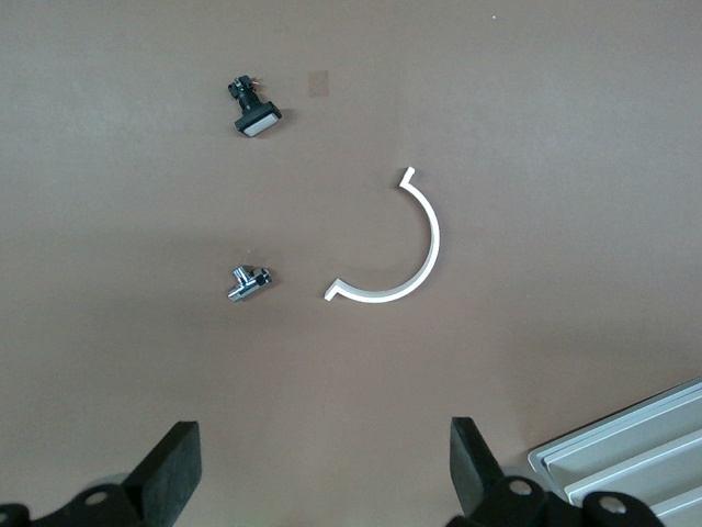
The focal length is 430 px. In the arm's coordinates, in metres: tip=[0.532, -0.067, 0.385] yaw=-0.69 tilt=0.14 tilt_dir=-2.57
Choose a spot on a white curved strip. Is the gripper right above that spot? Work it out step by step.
White curved strip: at (371, 296)
Where the gripper would land: (359, 249)
Gap right in the picture ~ 0.015 m
Gap up in the picture ~ -0.062 m
Picture right, in the arm's axes = (cos(yaw), sin(yaw)) = (cos(-0.69), sin(-0.69)) = (0.771, -0.637)
Picture up, in the arm's axes = (-sin(yaw), cos(yaw)) = (0.637, 0.771)
Move = gap right * picture right + gap up * picture up = 0.015 * (0.771, -0.637) + (-0.062) * (0.637, 0.771) = (-0.028, -0.057) m
Goal = tip + move = (0.532, -0.067) + (-0.028, -0.057) = (0.504, -0.124) m
Distance to move = sqrt((-0.028)**2 + (-0.057)**2) = 0.064 m
Lined up (within 0.02 m)? 0.064 >= 0.02, so no
